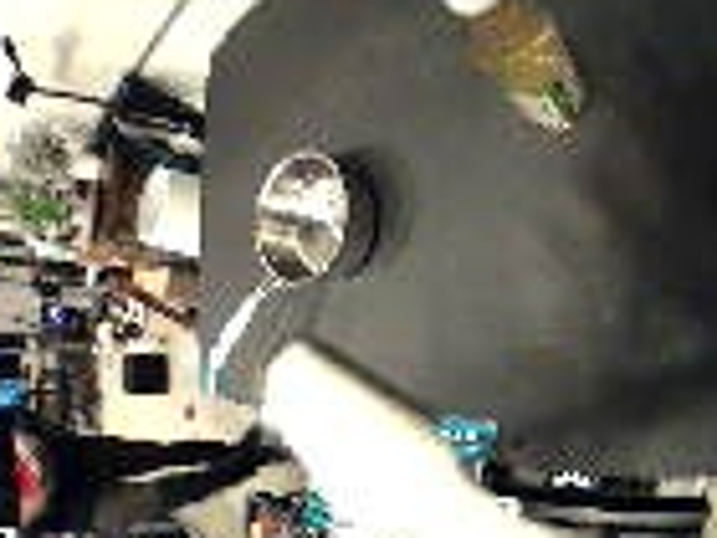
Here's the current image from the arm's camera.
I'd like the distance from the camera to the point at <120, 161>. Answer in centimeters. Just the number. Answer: 133.5
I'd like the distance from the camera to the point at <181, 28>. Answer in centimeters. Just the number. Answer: 84.7
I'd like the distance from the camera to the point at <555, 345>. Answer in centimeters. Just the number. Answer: 37.8
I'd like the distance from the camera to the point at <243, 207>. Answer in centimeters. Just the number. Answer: 74.6
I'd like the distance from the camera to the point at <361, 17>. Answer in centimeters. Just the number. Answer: 57.1
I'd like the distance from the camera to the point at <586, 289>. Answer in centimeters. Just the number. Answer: 36.5
